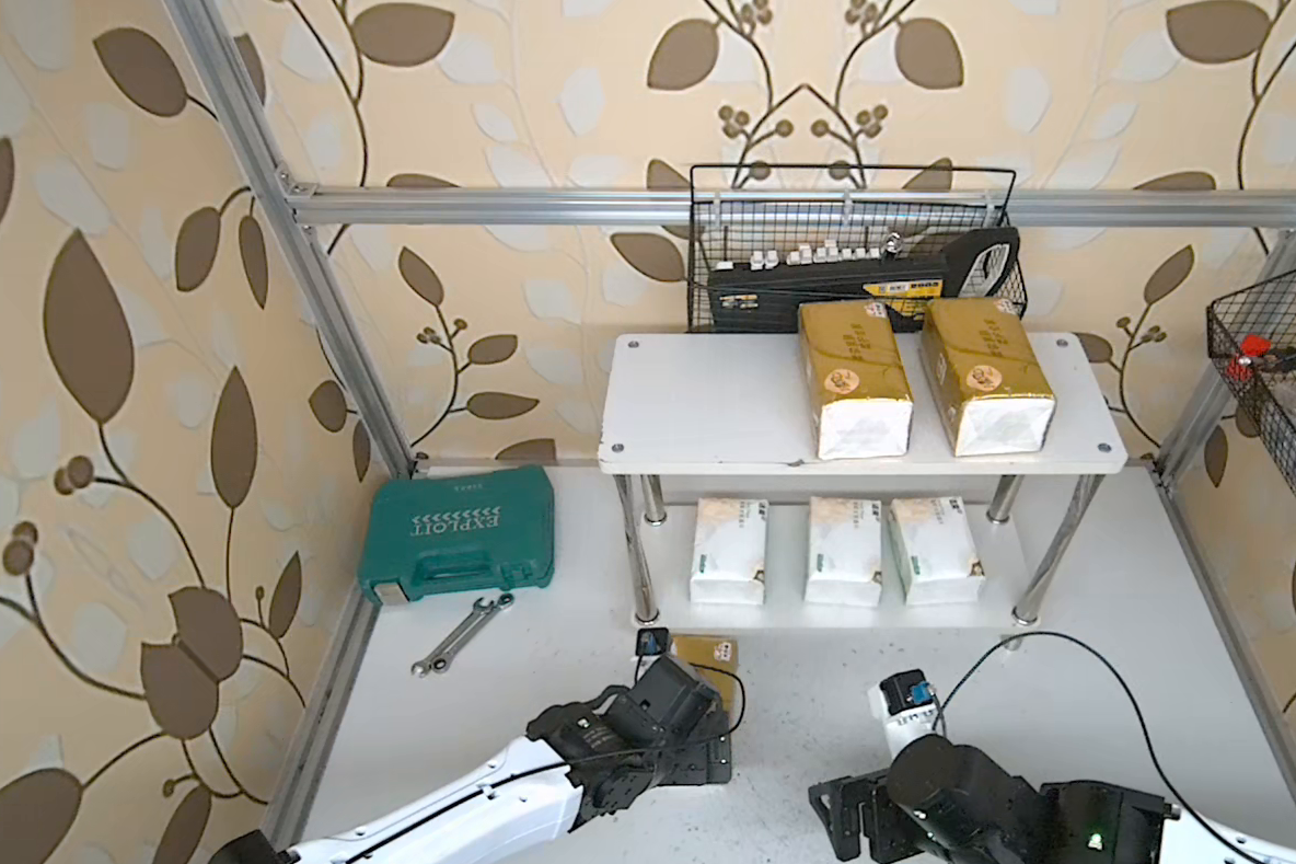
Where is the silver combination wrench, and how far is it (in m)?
(436, 663), 1.012 m
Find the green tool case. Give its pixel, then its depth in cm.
(489, 530), 108.8 cm
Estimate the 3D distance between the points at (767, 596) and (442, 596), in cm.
44.0
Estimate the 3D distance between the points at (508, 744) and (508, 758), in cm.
1.5
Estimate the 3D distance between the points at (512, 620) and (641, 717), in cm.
48.7
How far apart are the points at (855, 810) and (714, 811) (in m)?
0.280
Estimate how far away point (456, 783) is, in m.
0.525
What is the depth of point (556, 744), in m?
0.588
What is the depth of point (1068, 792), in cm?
55.3
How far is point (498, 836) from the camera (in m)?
0.511
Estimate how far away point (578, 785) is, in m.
0.556
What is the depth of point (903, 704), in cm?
64.9
